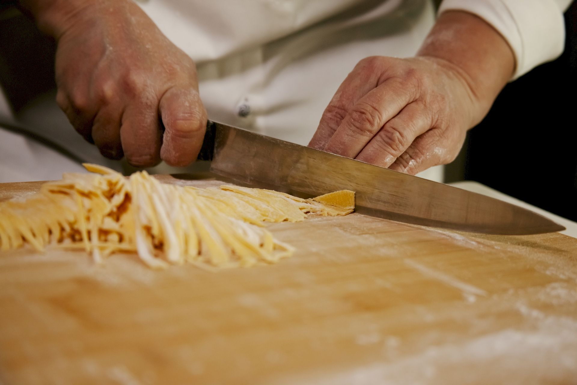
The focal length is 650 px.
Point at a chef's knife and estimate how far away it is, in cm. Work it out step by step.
Position in the image: (366, 185)
Edges: (204, 144), (562, 228)
Span in pixels = √((562 − 204)² + (228 − 144)²) = 368 px
True span ≈ 25.0 cm
Distance = focal length × true span / span in pixels = 650 × 25.0 / 368 = 44.2 cm
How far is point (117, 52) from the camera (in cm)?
48.8
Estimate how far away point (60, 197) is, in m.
0.392
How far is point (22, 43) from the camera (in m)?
0.564
